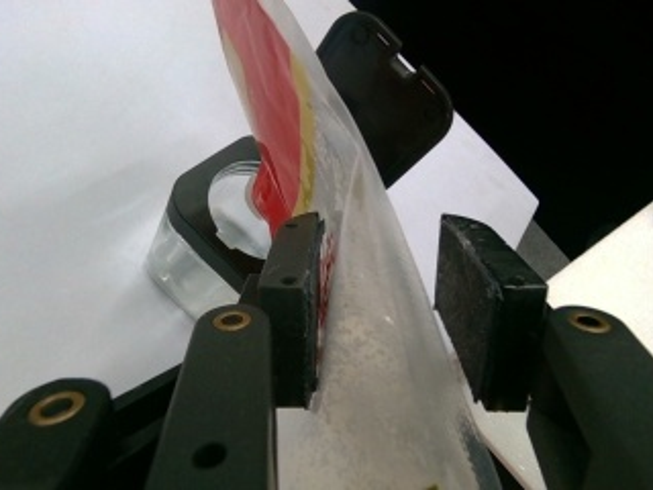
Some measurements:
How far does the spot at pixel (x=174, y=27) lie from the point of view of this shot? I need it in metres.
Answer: 0.354
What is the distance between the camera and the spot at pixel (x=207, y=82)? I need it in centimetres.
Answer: 34.6
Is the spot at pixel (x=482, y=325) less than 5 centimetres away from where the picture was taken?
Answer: No
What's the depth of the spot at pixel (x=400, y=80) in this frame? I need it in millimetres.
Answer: 199
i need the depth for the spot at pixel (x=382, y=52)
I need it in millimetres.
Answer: 199
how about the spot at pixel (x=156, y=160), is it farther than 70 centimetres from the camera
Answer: No
